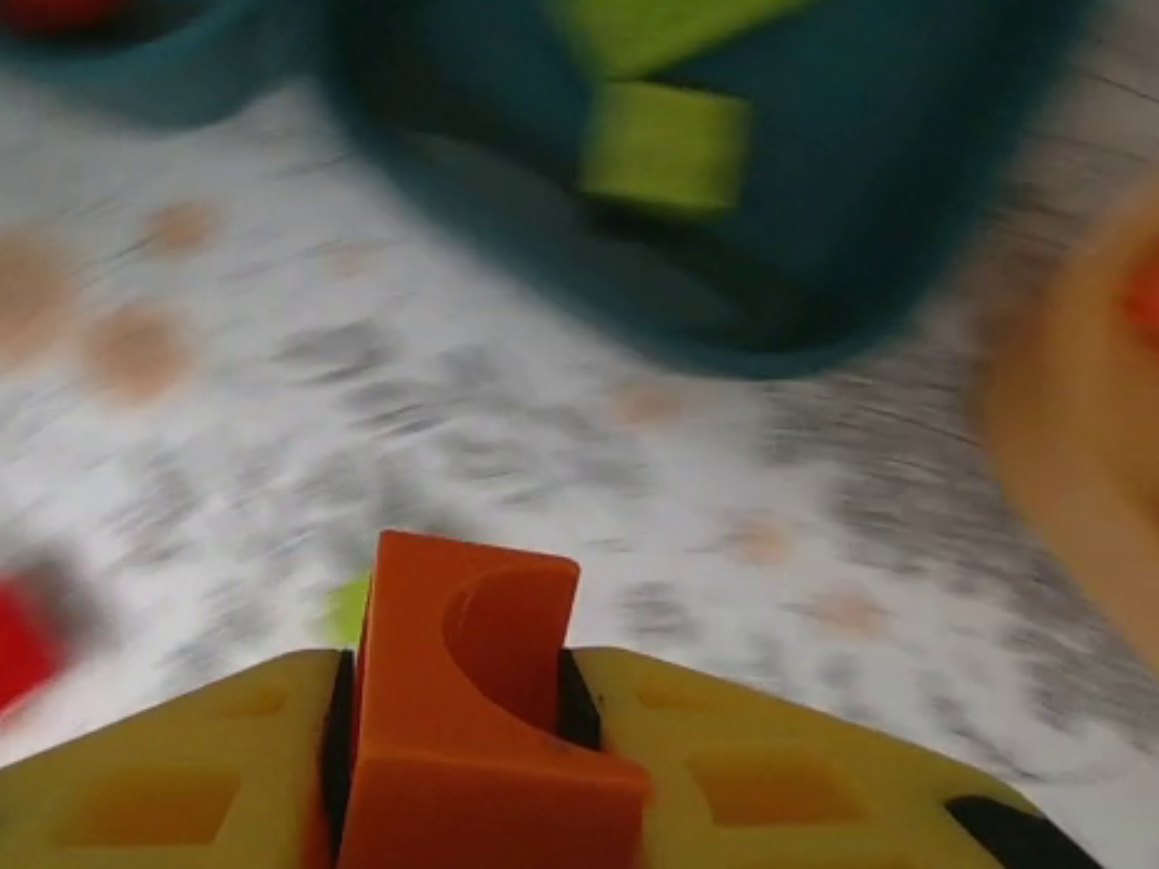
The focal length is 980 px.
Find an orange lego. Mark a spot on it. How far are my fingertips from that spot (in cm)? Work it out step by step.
Where the fingertips would meet: at (461, 692), depth ≈ 9.3 cm
Orange lego: at (528, 827), depth ≈ 6.6 cm
Ahead = object depth - fingertip depth = 6.6 - 9.3 = -2.7 cm
Right of the fingertips ≈ 0.4 cm
Down from the fingertips ≈ -0.1 cm
Total distance = √(ahead² + right² + down²) = √((-2.7)² + 0.4² + (-0.1)²) = 2.7 cm
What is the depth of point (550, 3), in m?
0.288
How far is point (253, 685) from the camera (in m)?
0.081
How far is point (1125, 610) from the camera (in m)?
0.230
